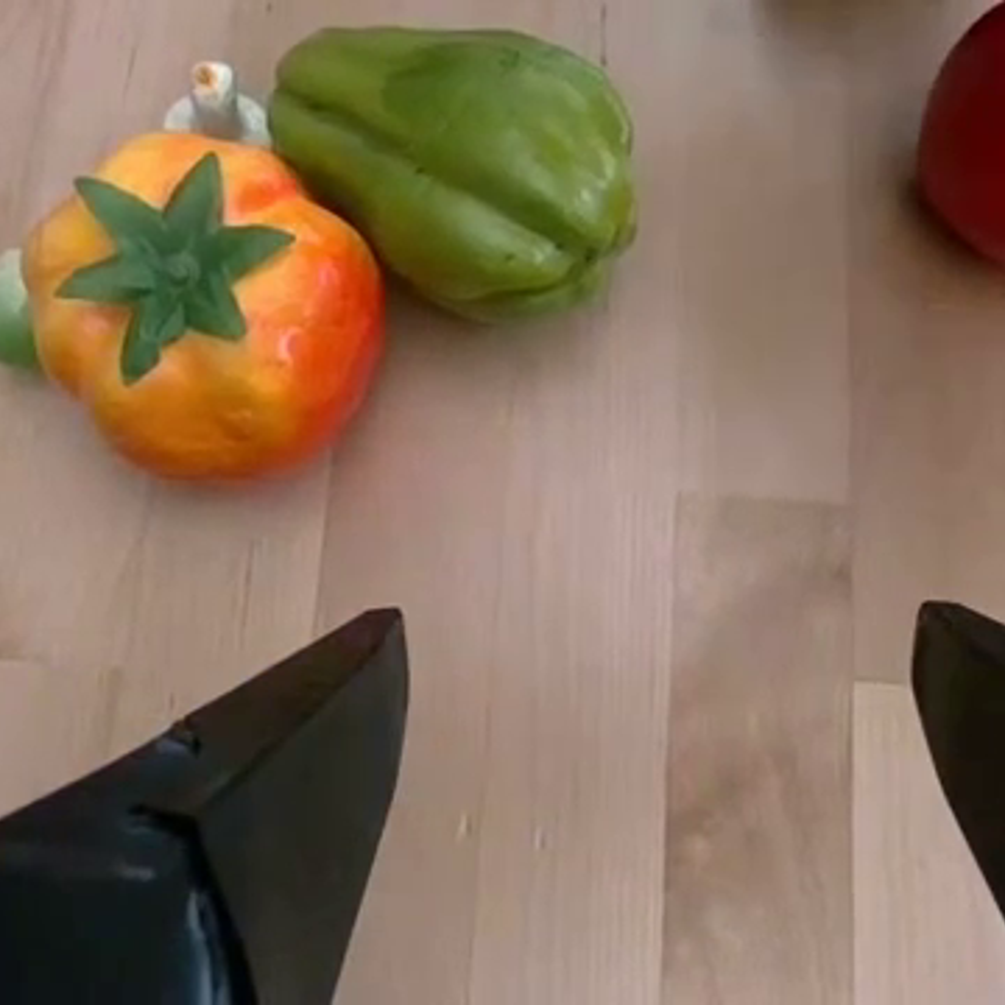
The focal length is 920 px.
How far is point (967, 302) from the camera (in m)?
0.265
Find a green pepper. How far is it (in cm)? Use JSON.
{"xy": [448, 129], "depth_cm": 20.9}
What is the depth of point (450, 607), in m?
0.239
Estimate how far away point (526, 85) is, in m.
0.211
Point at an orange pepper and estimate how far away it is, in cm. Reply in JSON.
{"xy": [219, 406], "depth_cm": 19.5}
